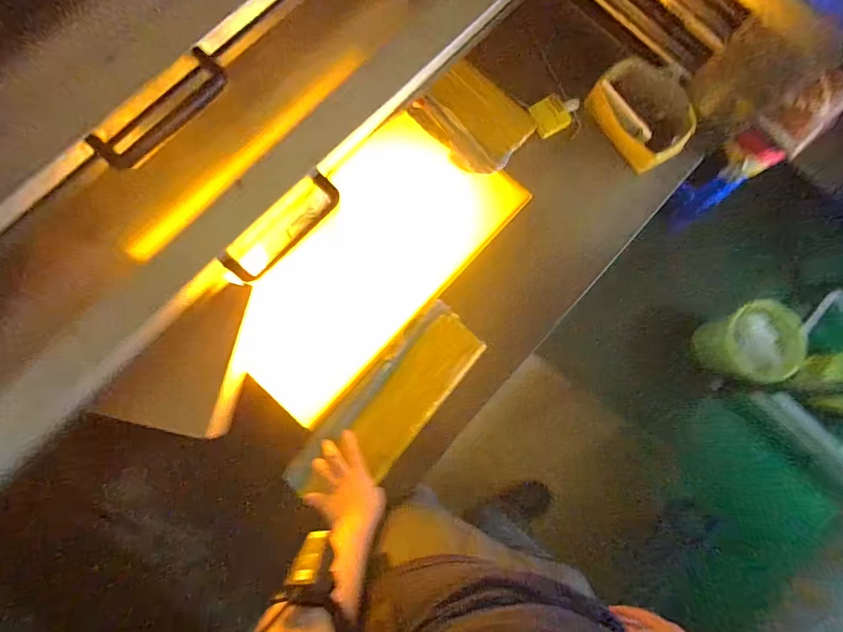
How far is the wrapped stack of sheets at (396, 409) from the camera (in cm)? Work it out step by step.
Opposite edges: (458, 315), (296, 493)
Physical span ≈ 42.4 cm
Apparent span = √((458 − 296)² + (493 − 315)²) = 241 px
Focal length ≈ 430 px
Distance from the camera = focal length × physical span ÷ apparent span = 430 × 42.4 ÷ 241 = 75.7 cm
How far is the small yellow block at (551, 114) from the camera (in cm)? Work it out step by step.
Opposite edges: (535, 130), (575, 108)
Physical span ≈ 9.3 cm
Apparent span = √((575 − 535)² + (130 − 108)²) = 46 px
Distance from the camera = focal length × physical span ÷ apparent span = 430 × 9.3 ÷ 46 = 86.9 cm
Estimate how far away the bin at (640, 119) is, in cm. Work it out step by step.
Opposite edges: (611, 65), (678, 154)
Physical span ≈ 21.5 cm
Apparent span = √((678 − 611)² + (154 − 65)²) = 111 px
Distance from the camera = focal length × physical span ÷ apparent span = 430 × 21.5 ÷ 111 = 83.3 cm
